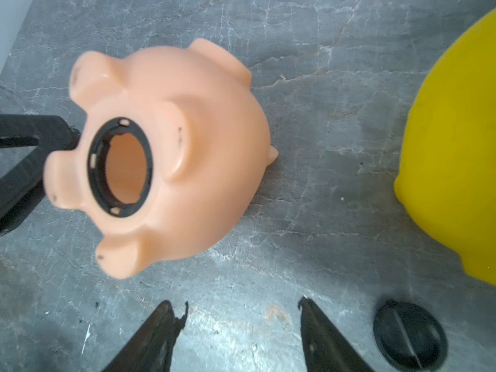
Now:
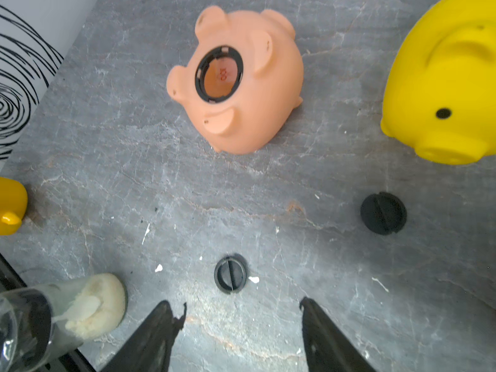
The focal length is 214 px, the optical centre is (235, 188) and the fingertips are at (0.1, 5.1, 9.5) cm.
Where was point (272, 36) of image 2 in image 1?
[192, 107]
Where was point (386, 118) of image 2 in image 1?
[407, 203]
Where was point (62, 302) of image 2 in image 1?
out of view
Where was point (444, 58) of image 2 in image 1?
out of view
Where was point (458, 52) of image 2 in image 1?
out of view
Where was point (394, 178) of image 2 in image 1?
[421, 275]
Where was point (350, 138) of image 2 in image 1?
[349, 209]
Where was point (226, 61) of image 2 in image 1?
[132, 139]
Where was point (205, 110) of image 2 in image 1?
[104, 229]
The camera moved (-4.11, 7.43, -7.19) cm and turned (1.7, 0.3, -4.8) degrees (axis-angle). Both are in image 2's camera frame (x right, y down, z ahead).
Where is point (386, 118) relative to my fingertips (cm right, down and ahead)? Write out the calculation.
Match in image 1: (407, 203)
Lens distortion: small
Without the rotation = (407, 203) rotated by (-1.7, -0.3, 4.8) degrees = (404, 224)
Shift in y = 224 - 118 = 106 px
Pixels from centre = 224 - 188 = 36 px
Depth = (focal length × move down - pixels from centre × move ahead) / shift = (214 × 7.43 - 36 × (-7.19)) / 106 = (1590.02 - (-258.84)) / 106 = 1848.86 / 106 = 17.4 cm
Right of the camera ≈ 12.3 cm
Down from the camera ≈ -5.4 cm
From the fingertips = (right, down, depth) - fingertips = (12.3, -5.4, 17.4) - (0.1, 5.1, 9.5) = (12.2, -10.5, 7.9) cm
Is that point where the fingertips would close? no
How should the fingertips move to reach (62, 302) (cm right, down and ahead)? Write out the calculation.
Match in image 1: out of view, so can't triangulate
Depth by eye ≈ 19.9 cm
Right of the camera ≈ -16.2 cm
Down from the camera ≈ 9.9 cm
From the fingertips = (right, down, depth) - fingertips = (-16.2, 9.9, 19.9) - (0.1, 5.1, 9.5) = (-16.3, 4.8, 10.4) cm
Is that point where the fingertips would close? no
